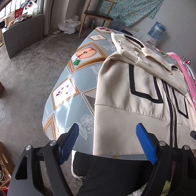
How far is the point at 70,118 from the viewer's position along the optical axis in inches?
6.56

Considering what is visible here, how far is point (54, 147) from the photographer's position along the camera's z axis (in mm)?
70

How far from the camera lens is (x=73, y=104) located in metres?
0.182

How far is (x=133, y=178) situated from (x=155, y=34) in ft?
6.813

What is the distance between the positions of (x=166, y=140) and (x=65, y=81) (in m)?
0.306

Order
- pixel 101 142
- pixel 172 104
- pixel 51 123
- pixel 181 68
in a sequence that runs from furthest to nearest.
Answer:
pixel 181 68
pixel 172 104
pixel 51 123
pixel 101 142

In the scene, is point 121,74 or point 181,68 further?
point 181,68

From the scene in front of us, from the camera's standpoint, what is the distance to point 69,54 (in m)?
0.934

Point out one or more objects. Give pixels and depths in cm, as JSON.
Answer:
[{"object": "table", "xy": [70, 96], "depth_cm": 19.2}]

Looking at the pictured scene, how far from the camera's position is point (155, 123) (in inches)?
7.38

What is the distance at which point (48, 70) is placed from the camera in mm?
763

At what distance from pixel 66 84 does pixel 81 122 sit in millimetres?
104

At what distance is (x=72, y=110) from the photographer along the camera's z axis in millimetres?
174

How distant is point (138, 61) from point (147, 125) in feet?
0.689

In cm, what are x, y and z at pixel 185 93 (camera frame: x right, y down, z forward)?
(43.0, -2.9, 30.7)

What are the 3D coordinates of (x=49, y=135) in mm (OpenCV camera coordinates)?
(-101, 75, 162)

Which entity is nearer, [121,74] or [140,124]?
[140,124]

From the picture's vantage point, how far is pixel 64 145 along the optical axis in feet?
0.253
